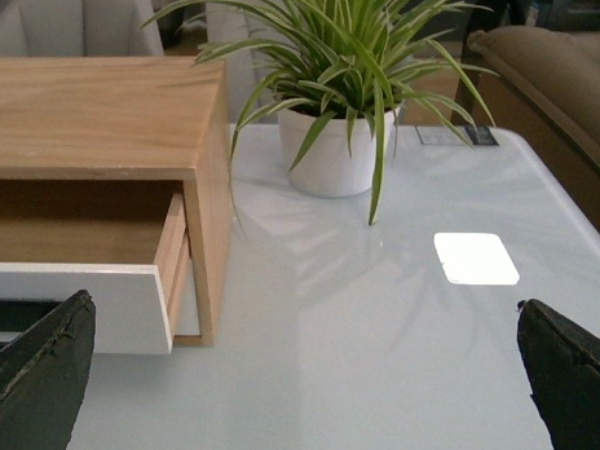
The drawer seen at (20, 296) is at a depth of 32.4 cm.
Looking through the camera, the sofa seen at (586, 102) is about 128.7 cm away.
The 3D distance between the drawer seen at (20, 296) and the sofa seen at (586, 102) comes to 135.1 cm.
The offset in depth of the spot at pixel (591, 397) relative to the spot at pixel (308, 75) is -57.0 cm.
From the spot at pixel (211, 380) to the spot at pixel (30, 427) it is 43.6 cm.
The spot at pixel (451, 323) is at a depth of 57.3 cm.
